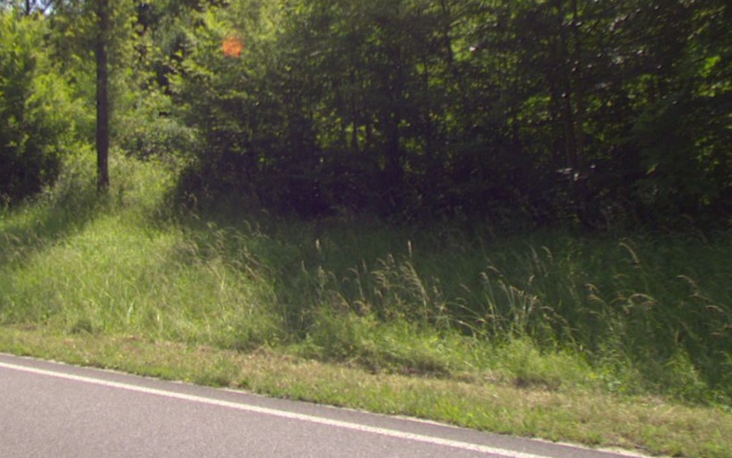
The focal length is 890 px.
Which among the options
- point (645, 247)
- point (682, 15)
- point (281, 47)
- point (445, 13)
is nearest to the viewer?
point (645, 247)

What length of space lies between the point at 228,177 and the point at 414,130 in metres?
4.06

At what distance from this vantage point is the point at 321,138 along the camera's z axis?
16897 millimetres

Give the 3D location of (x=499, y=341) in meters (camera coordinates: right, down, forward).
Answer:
(1.29, 1.09, 9.58)

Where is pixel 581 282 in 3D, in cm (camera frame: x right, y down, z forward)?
(233, 57, 1069)

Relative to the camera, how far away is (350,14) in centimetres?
1480

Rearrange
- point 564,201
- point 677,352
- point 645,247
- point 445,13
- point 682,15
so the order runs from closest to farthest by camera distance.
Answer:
1. point 677,352
2. point 645,247
3. point 682,15
4. point 564,201
5. point 445,13

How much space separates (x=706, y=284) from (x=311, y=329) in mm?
4316

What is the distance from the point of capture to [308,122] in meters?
17.4

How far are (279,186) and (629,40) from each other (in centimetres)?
649

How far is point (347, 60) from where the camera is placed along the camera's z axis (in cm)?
1518

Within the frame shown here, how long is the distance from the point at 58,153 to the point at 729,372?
55.9 ft

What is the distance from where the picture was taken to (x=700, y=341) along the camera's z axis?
926cm

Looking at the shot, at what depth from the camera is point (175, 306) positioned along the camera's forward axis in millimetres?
12099

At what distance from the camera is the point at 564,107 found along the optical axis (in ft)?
49.8

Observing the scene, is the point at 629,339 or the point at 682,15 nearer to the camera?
the point at 629,339

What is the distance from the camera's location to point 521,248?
13.0 metres

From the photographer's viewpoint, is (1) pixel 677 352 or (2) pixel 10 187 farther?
(2) pixel 10 187

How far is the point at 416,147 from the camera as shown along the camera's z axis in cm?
1697

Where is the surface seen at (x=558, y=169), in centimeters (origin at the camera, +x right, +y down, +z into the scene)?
(302, -94, 1534)

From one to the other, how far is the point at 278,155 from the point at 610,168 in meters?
6.55

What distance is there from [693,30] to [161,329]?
24.6 ft
